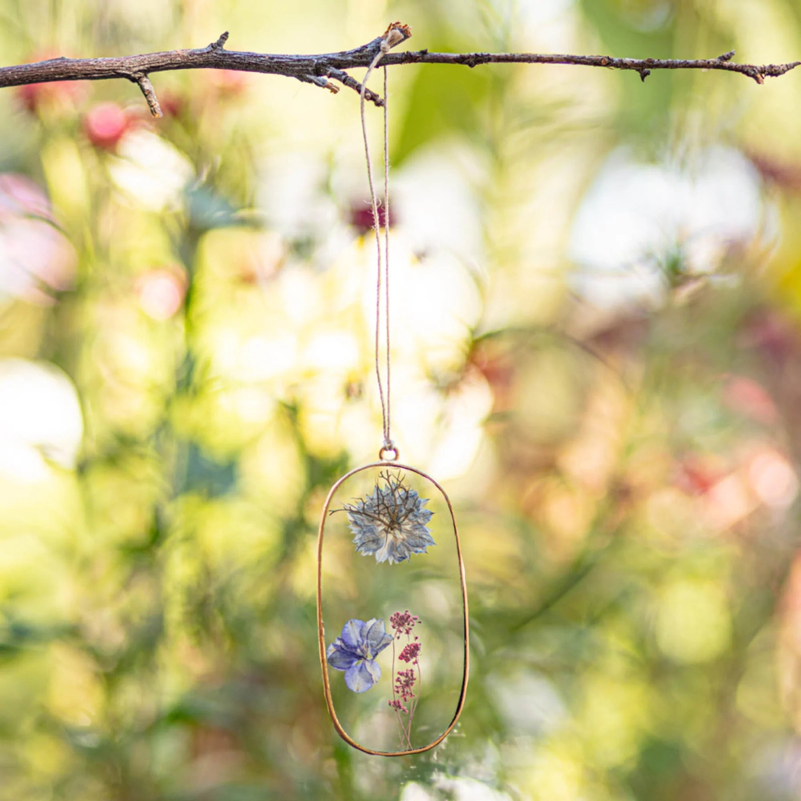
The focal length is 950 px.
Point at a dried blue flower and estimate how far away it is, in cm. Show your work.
Location: (390, 521)
Edge pixels: (373, 490), (409, 556)
Apparent size = sqrt((409 - 373)^2 + (556 - 490)^2) = 75 px
Actual size: about 2.9 cm
Depth = focal length * actual size / apparent size = 950 * 2.9 / 75 = 36.7 cm
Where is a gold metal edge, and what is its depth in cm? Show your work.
Location: (322, 627)
Edge pixels: (375, 461), (399, 754)
Apparent size = sqrt((399 - 375)^2 + (754 - 461)^2) = 294 px
Actual size: about 11.0 cm
Depth = focal length * actual size / apparent size = 950 * 11.0 / 294 = 35.5 cm
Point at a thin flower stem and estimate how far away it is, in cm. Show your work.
Location: (396, 709)
Edge pixels: (393, 629), (409, 750)
Apparent size = sqrt((409 - 393)^2 + (750 - 629)^2) = 122 px
Actual size: about 5.1 cm
Depth = focal length * actual size / apparent size = 950 * 5.1 / 122 = 39.7 cm
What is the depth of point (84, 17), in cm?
52.7
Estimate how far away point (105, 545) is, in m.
0.523
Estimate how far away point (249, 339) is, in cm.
57.2
